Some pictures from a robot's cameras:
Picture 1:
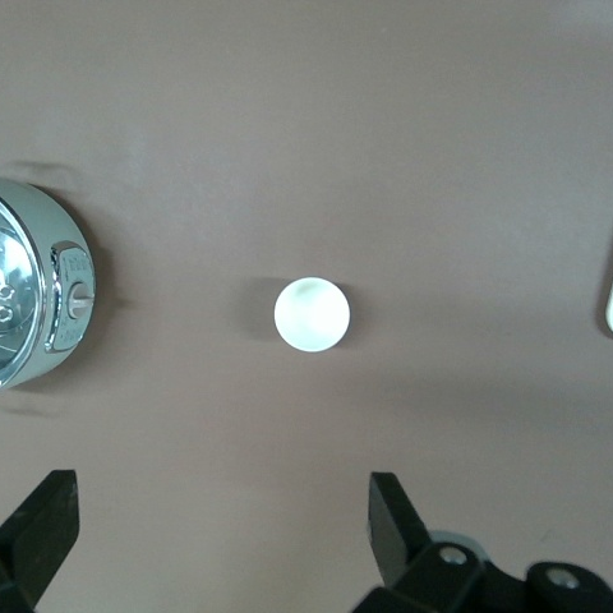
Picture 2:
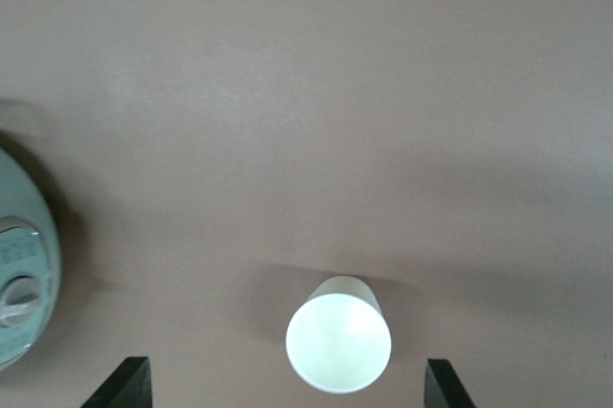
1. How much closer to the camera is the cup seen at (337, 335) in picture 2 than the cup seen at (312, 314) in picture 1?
173 mm.
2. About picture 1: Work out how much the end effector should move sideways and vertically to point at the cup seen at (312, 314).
Right by 69 mm; up by 29 mm.
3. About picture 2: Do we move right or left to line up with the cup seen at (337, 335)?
Right.
